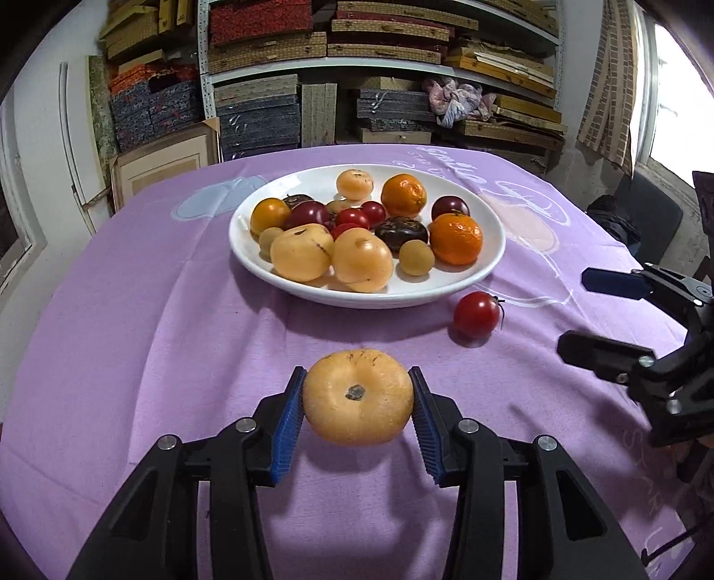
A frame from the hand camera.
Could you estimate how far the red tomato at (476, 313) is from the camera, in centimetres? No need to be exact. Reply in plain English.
The red tomato at (476, 313) lies at roughly 17 cm from the camera.
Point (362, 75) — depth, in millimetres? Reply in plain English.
Looking through the camera, point (362, 75) is about 994 mm away.
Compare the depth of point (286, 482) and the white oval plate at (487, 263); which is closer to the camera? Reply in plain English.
Comparing point (286, 482) with the white oval plate at (487, 263), the nearer to the camera is point (286, 482).
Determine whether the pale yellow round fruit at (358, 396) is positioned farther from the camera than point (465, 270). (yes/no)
no
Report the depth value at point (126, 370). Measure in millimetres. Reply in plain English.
The distance from the camera to point (126, 370) is 151 mm.
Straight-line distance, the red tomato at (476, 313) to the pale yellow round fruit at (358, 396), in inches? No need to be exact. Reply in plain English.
The red tomato at (476, 313) and the pale yellow round fruit at (358, 396) sit about 4 in from each other.
